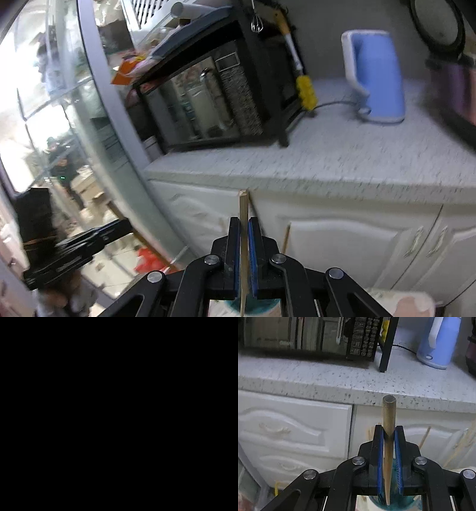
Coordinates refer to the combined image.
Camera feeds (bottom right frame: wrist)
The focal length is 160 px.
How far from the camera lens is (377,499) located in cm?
28.4

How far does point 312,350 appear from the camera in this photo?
392mm

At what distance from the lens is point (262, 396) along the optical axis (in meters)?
0.355

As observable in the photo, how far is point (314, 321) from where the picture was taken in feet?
1.121

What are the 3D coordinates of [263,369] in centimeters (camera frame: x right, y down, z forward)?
(-25.5, -10.3, 35.5)

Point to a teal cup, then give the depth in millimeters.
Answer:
(393, 506), 274 millimeters

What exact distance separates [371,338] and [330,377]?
14.4cm

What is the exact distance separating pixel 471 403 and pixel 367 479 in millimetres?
439

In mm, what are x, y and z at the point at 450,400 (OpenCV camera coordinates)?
(245, -32, 360)

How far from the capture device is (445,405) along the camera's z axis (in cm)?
37.0

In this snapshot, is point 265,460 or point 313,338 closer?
point 313,338

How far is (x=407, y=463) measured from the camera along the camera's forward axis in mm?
81

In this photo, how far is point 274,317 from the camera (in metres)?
0.333

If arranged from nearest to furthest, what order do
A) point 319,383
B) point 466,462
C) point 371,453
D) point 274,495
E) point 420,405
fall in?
1. point 371,453
2. point 319,383
3. point 420,405
4. point 466,462
5. point 274,495

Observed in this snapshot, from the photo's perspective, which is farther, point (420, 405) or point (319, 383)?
point (420, 405)

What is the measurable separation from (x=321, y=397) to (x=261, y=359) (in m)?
0.252

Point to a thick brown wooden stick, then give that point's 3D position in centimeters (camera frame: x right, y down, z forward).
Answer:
(389,415), at (2.2, 0.1, 10.7)

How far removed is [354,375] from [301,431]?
211 mm

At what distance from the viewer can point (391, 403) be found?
100 mm

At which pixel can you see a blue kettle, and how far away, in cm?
(439, 338), 47.8 cm

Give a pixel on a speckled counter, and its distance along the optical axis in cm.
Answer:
(313, 379), 35.0 cm
